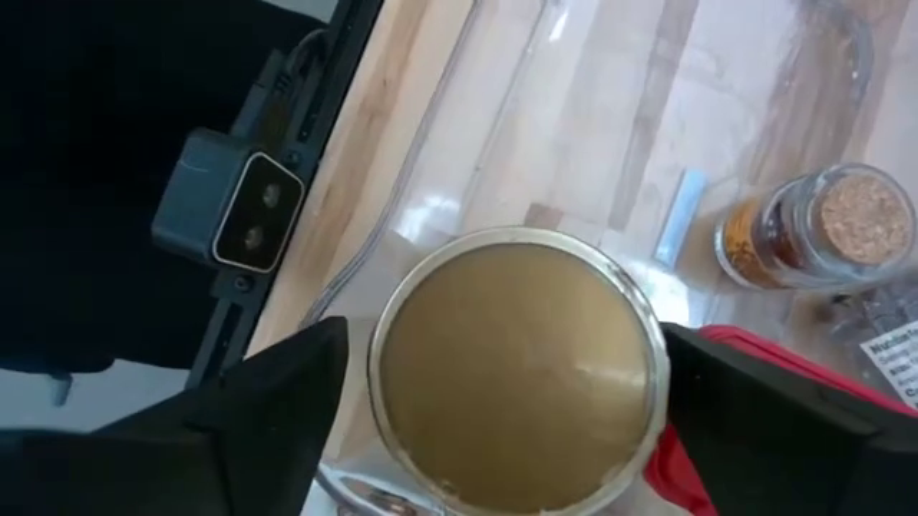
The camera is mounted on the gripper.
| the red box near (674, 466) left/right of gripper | Right |
